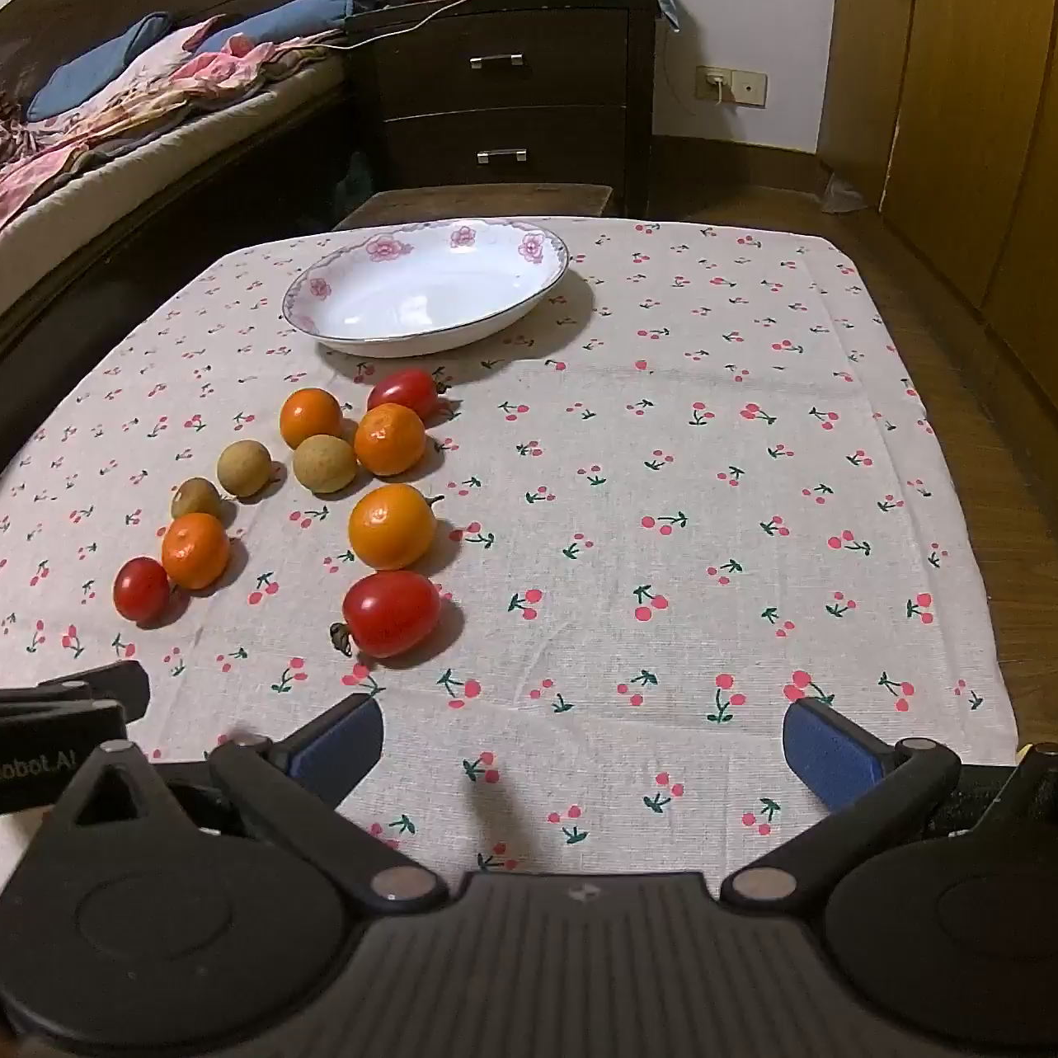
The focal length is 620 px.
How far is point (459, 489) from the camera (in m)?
0.28
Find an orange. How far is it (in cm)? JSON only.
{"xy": [392, 524], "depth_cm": 23.0}
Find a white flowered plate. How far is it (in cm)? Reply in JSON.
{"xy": [419, 289], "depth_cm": 39.4}
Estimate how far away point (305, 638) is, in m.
0.23
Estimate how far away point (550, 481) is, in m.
0.28
